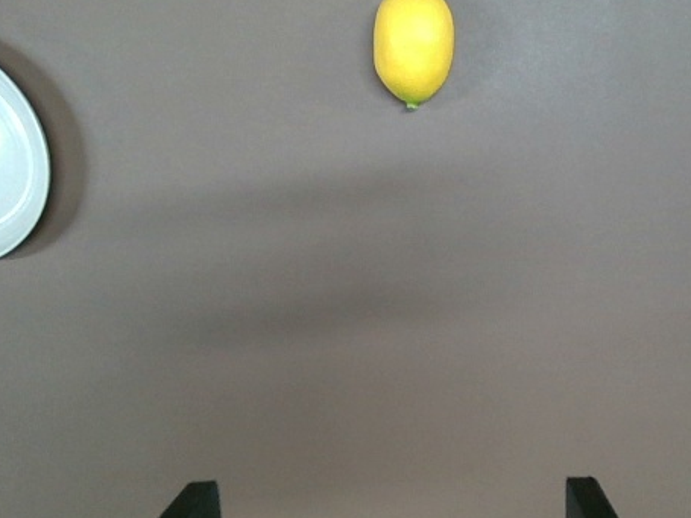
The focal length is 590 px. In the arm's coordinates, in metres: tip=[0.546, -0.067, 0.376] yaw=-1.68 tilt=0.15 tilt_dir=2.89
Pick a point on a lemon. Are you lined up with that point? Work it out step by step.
Lemon: pixel (415, 20)
Where the gripper would land: (425, 228)
Offset right in the image ≈ -0.003 m
Offset up in the image ≈ 0.167 m
Image right, in the arm's axes = (cos(yaw), sin(yaw)) = (cos(-1.68), sin(-1.68)) = (-0.109, -0.994)
Image up, in the arm's axes = (-sin(yaw), cos(yaw)) = (0.994, -0.109)
Move = offset right · image right + offset up · image up = -0.003 · (-0.109, -0.994) + 0.167 · (0.994, -0.109) = (0.166, -0.015) m
New position = tip + move = (0.546, -0.067) + (0.166, -0.015) = (0.712, -0.082) m
Distance to move = √(0.166² + (-0.015)²) = 0.167 m
Lined up (within 0.02 m)? 0.167 ≥ 0.02, so no
